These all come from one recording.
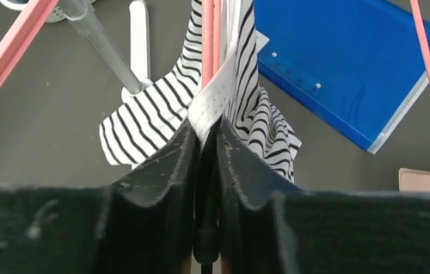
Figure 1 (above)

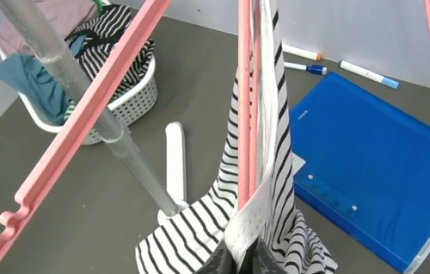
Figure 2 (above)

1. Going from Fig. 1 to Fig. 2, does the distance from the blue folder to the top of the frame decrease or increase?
increase
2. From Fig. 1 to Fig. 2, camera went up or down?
up
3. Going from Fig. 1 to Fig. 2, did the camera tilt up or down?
up
